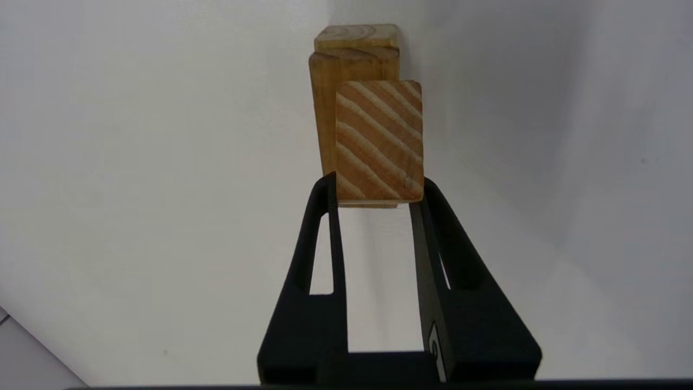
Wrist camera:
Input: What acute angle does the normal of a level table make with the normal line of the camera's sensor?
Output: 36°.
